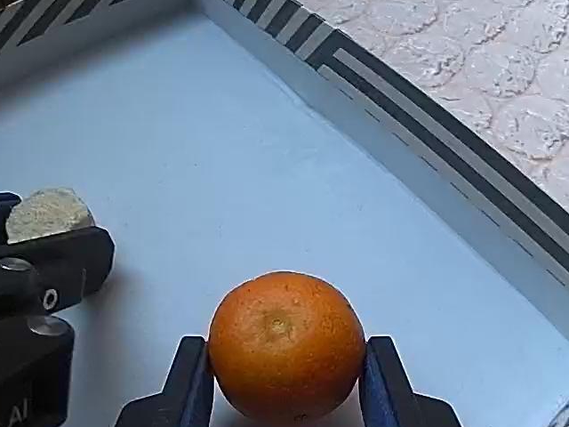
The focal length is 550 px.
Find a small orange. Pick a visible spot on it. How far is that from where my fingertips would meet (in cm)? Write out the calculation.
Where the fingertips would meet: at (280, 368), depth ≈ 12.9 cm
Small orange: at (284, 337), depth ≈ 11.0 cm
Forward = object depth - fingertip depth = 11.0 - 12.9 = -1.9 cm
Right of the fingertips ≈ 0.1 cm
Down from the fingertips ≈ -1.2 cm
Distance = √(forward² + right² + down²) = √((-1.9)² + 0.1² + (-1.2)²) = 2.2 cm
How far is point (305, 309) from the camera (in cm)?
11.4
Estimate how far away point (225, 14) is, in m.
0.216
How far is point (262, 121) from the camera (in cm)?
19.3
